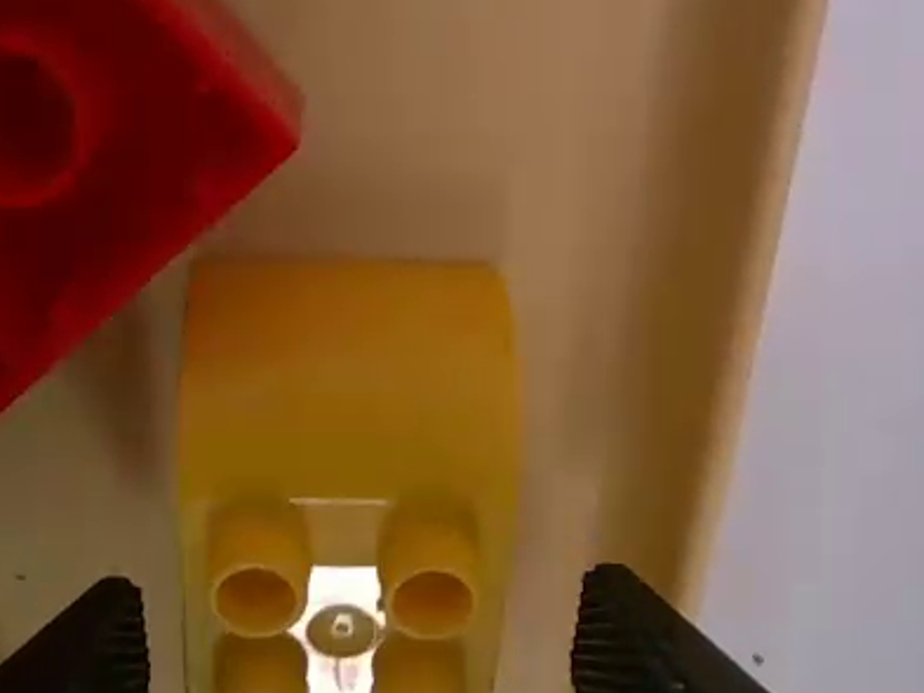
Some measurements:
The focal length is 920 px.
How far must the end effector travel sideways and vertically to aim directly at the paler yellow block located at 346,409, in millimetres? 2 left, 27 up
